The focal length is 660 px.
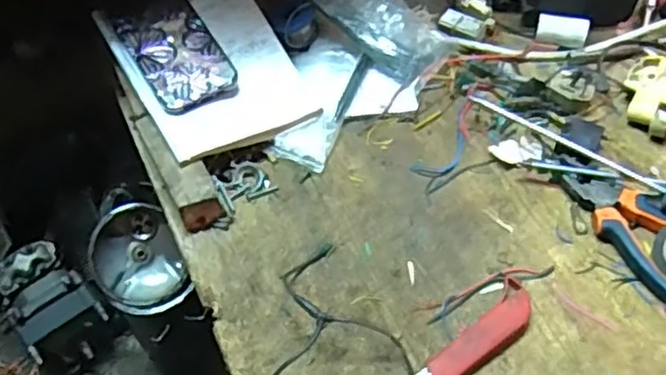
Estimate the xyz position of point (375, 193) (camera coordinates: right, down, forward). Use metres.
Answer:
(0.040, 0.007, 0.631)

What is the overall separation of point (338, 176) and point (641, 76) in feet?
1.04

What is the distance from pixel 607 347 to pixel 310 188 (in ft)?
0.96

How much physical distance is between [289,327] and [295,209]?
0.12 metres

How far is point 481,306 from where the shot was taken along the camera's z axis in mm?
553

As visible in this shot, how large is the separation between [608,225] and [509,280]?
10.2 centimetres

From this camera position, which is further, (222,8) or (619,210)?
(222,8)

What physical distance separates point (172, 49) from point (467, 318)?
37.9 centimetres

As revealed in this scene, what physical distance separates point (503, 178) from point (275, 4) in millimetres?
299

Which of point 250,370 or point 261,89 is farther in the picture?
point 261,89

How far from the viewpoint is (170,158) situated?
0.61m

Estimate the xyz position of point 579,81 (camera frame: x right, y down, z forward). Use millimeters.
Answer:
(244, -103, 674)

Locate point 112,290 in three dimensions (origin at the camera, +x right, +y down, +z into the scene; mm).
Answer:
(-242, 114, 718)

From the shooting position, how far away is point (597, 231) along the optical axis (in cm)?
58.6

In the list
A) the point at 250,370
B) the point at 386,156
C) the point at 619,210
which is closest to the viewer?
the point at 250,370

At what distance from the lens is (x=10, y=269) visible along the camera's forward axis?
0.80 m

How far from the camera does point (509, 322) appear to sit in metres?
0.53

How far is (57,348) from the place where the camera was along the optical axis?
32.47 inches

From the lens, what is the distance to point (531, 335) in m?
0.54

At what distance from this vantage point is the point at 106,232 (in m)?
0.71

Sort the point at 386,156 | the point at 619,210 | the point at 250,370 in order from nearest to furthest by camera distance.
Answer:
the point at 250,370 < the point at 619,210 < the point at 386,156

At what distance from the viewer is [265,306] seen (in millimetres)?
562

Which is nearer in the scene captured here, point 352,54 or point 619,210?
point 619,210
